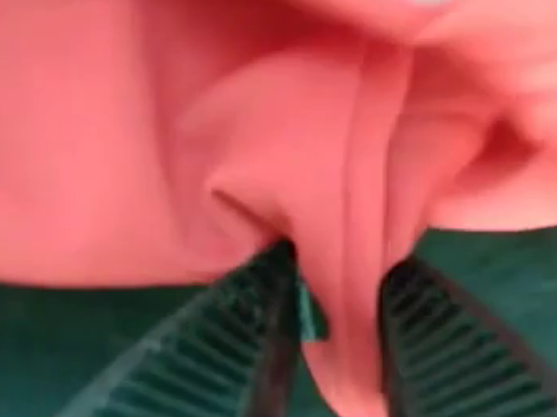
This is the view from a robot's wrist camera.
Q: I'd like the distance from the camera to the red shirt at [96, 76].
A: approx. 12.9 cm
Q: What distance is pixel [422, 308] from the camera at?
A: approx. 10.6 cm
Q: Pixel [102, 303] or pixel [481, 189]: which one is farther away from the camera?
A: pixel [102, 303]
